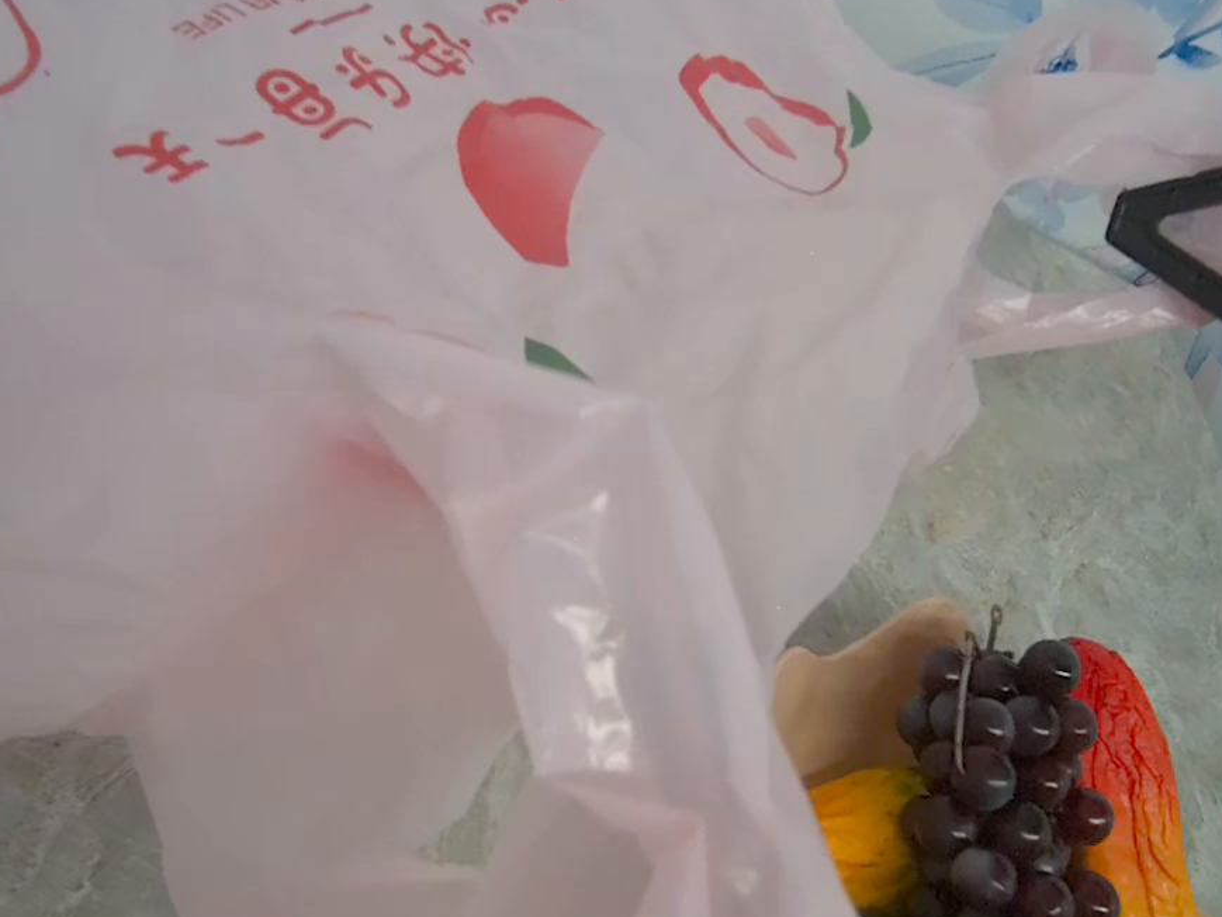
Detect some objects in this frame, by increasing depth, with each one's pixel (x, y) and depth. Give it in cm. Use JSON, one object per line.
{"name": "red fruit", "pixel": [523, 162], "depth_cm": 21.8}
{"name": "yellow fruit", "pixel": [858, 813], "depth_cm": 31.5}

